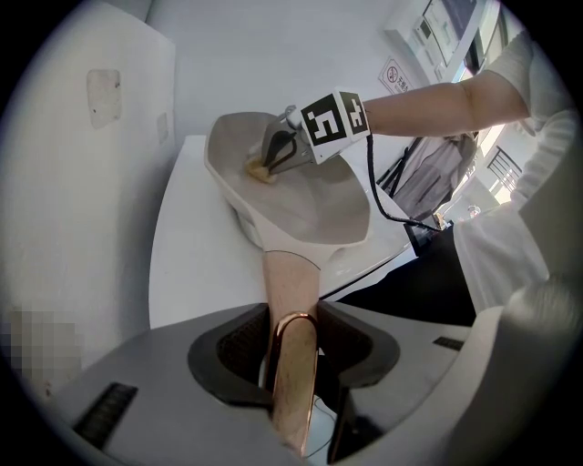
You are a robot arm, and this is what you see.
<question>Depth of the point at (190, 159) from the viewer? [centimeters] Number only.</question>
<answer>21.2</answer>
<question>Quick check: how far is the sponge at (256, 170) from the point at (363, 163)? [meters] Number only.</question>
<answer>0.586</answer>
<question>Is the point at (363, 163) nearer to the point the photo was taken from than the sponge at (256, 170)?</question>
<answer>no</answer>
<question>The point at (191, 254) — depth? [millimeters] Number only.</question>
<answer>138</answer>
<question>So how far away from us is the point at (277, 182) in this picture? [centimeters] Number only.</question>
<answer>28.4</answer>
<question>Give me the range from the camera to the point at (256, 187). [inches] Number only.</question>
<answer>10.1</answer>
